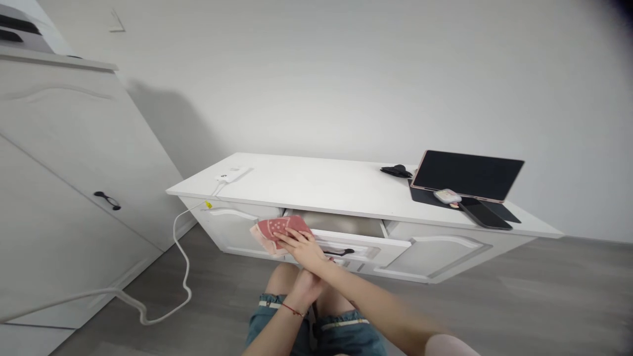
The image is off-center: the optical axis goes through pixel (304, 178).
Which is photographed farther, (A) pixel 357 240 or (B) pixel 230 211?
(B) pixel 230 211

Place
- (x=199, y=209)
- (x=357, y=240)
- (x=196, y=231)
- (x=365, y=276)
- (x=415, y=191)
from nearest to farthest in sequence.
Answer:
(x=357, y=240)
(x=415, y=191)
(x=199, y=209)
(x=365, y=276)
(x=196, y=231)

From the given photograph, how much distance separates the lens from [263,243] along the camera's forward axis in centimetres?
44.9

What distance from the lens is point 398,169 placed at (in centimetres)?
66.6

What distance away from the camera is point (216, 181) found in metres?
0.579

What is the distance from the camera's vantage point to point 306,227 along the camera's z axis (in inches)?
16.59

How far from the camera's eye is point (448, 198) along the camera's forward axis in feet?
1.663

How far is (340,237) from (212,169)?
0.610 m

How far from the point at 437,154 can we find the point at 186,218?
1.509 m

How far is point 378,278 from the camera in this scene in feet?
2.858

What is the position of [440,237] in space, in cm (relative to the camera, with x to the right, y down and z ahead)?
(46.8, 27.1, 52.7)

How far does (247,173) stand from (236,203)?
16.4 cm

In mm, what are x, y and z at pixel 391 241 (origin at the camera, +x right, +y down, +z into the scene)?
(233, 222, 408)

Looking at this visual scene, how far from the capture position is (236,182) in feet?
1.925

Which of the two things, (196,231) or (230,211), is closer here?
(230,211)

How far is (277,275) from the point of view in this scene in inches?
19.54

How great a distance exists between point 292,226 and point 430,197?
49.4 centimetres

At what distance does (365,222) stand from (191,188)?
26.38 inches

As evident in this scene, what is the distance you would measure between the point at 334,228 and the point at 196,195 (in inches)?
22.01

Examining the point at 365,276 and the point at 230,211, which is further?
the point at 365,276

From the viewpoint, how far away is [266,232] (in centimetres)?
42.6

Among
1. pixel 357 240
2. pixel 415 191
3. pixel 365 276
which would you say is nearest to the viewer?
pixel 357 240

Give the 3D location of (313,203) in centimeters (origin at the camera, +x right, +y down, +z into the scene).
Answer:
(3.3, 11.0, 50.3)
